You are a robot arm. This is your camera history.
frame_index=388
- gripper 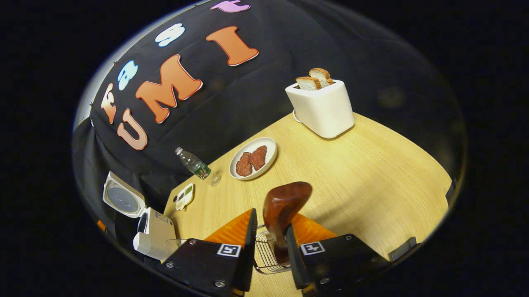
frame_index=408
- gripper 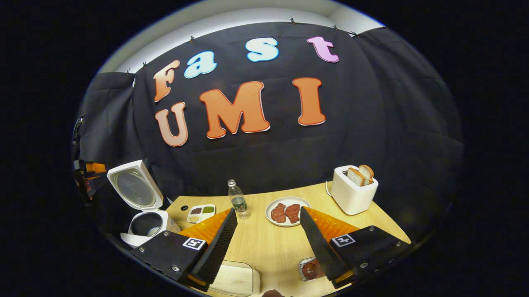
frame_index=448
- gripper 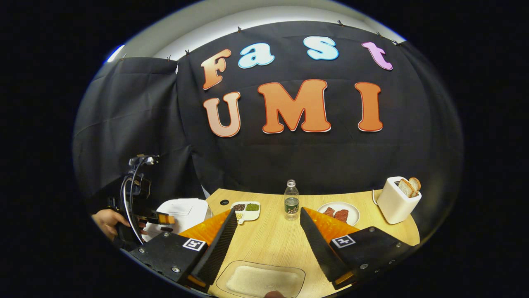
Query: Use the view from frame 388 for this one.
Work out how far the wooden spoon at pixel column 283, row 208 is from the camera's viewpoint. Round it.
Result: 0.08m
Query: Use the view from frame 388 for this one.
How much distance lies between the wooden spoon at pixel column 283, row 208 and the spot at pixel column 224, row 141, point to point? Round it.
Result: 0.70m
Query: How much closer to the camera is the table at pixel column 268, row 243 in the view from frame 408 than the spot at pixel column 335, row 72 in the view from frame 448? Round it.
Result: 0.14m
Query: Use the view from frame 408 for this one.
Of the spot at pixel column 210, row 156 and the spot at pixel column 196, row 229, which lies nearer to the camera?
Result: the spot at pixel column 196, row 229
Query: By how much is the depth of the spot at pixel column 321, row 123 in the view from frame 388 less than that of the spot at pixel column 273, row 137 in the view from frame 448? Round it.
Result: 0.41m
